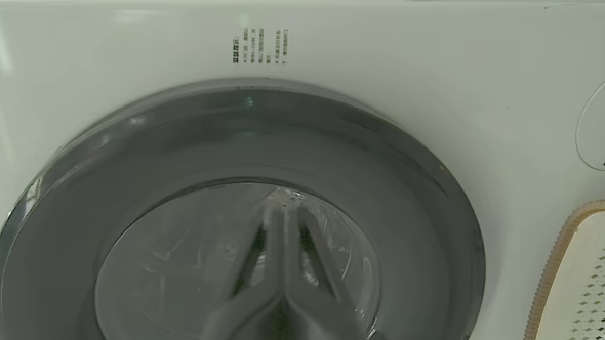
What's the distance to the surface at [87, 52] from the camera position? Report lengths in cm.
38.8 cm.

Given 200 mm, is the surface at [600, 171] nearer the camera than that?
No.

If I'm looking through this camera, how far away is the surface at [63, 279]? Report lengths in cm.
43.4 cm.

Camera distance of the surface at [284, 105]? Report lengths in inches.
15.3 in.

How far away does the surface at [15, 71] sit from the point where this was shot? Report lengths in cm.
37.9 cm.

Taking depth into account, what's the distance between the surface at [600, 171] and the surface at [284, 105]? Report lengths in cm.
34.7 cm.

